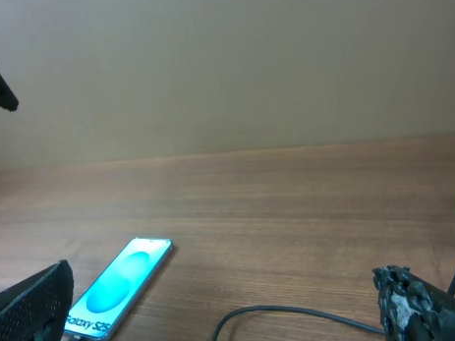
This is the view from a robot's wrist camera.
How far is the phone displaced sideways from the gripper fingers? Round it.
left 5in
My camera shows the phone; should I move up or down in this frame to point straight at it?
down
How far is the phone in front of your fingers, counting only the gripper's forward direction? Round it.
7in
